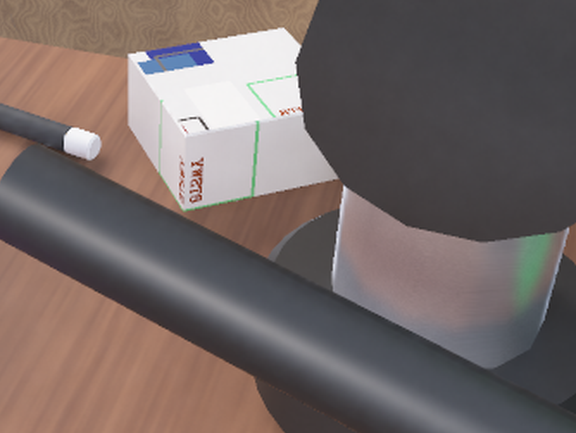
The range from the camera to the box near (225, 118) is 44.8 centimetres.
The picture puts pixel (214, 168) at a depth of 45.2 centimetres.
Pixel (71, 190) has a depth from the camera of 22.7 centimetres.
From the lens, pixel (306, 366) is about 21.8 centimetres away.
Checking pixel (80, 102) against pixel (490, 194), the farther from the camera turns out to be pixel (80, 102).
The camera is separated from pixel (25, 207) by 22.7 centimetres.
